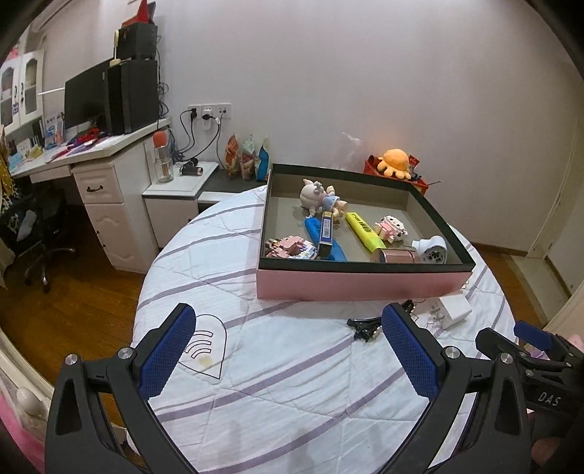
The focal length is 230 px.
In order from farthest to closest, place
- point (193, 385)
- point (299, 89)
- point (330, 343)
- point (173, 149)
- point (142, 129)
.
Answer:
1. point (173, 149)
2. point (299, 89)
3. point (142, 129)
4. point (330, 343)
5. point (193, 385)

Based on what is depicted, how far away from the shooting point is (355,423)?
0.14 metres

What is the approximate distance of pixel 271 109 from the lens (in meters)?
1.03

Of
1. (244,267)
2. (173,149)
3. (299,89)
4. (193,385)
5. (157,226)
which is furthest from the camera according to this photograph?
(173,149)

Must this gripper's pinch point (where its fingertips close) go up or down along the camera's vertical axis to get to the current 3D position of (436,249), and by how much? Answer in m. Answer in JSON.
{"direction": "up", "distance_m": 0.022}

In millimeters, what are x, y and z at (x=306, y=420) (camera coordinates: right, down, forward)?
(16, 146, 139)

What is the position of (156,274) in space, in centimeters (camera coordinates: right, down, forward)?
(-16.0, 4.1, 24.1)

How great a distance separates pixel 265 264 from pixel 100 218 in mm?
1093

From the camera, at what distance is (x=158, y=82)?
2.921ft

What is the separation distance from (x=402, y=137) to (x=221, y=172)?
1.06 m

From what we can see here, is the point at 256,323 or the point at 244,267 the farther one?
the point at 244,267

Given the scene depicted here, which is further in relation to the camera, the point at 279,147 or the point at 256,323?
the point at 279,147

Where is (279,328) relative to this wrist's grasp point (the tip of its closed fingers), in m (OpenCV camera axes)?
(-0.006, 0.052, 0.078)

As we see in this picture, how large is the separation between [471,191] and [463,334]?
1.63m

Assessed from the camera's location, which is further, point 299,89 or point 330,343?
point 299,89

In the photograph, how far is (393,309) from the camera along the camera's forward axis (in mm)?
98

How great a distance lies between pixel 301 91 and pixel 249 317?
1.13 m

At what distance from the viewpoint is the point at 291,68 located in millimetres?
890

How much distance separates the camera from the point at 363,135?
109.5 centimetres

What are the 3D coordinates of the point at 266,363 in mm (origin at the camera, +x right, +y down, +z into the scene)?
(-17, 109, 179)

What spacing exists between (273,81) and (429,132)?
3.059 ft

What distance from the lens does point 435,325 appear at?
0.22m

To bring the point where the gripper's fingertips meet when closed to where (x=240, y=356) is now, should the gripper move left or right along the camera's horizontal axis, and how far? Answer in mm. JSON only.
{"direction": "left", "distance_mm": 41}

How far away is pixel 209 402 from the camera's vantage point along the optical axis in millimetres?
142

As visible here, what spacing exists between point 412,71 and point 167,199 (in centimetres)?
144.4

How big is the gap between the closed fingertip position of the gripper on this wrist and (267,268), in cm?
8.0

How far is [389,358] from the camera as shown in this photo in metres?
0.19
